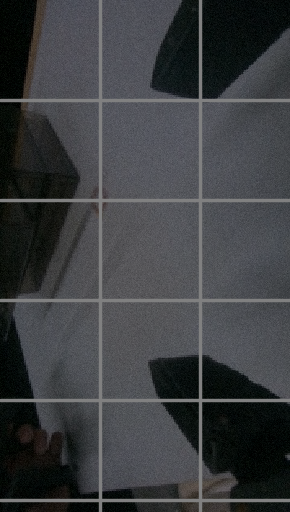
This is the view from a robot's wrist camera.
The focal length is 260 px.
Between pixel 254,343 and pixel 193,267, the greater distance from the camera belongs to pixel 193,267.
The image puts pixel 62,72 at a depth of 12.1 inches.
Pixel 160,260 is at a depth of 8.1 inches.
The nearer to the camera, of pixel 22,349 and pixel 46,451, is pixel 46,451.
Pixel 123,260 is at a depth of 9.6 inches.
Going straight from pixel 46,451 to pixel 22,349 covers 9.8 inches.
